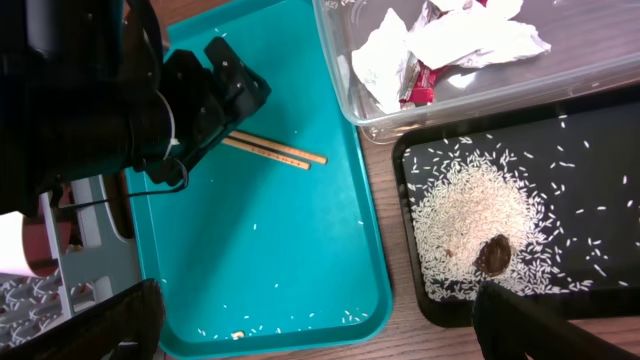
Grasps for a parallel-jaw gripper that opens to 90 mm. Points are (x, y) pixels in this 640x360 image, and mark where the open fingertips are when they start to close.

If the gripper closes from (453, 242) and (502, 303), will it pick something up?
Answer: No

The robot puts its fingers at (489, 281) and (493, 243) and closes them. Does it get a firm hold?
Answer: No

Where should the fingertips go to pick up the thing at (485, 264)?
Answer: [[469, 247], [518, 264]]

